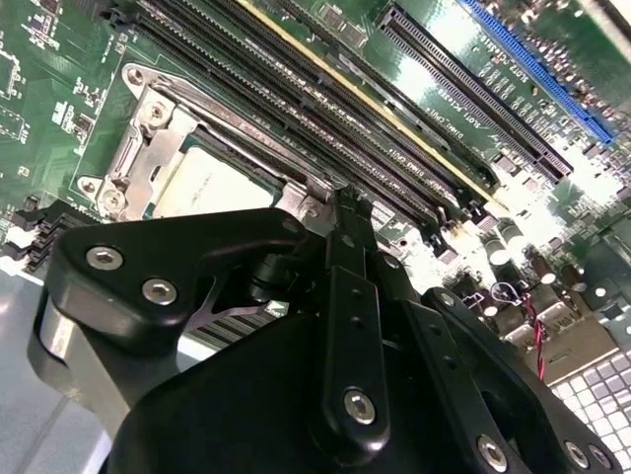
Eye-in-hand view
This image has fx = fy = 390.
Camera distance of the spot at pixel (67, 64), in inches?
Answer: 5.5 inches
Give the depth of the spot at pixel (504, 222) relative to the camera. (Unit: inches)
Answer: 6.6 inches
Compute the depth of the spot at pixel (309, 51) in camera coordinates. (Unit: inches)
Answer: 5.1 inches
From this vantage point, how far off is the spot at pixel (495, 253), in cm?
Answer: 16.7 centimetres
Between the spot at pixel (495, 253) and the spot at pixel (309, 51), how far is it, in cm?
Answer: 11.2 centimetres
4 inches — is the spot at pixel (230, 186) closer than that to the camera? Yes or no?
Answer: no
